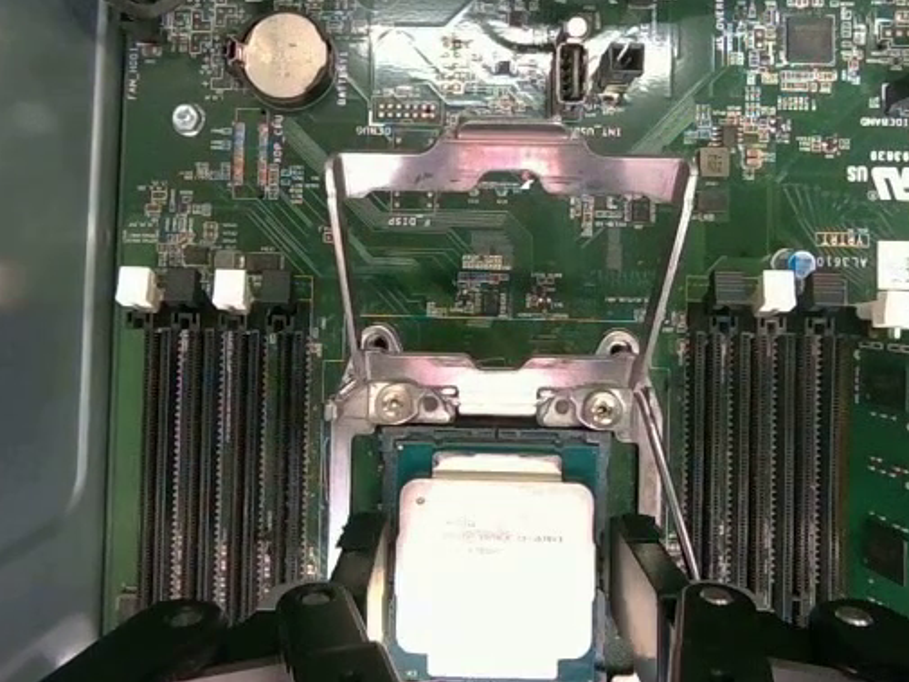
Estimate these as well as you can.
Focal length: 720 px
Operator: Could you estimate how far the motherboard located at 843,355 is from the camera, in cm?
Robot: roughly 15.6 cm
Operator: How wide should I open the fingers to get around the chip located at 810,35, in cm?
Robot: roughly 1.1 cm
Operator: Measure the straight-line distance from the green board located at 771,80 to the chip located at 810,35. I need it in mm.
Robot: roughly 14 mm
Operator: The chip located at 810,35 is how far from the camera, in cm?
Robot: roughly 16.7 cm
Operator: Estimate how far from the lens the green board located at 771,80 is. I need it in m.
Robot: roughly 0.167 m
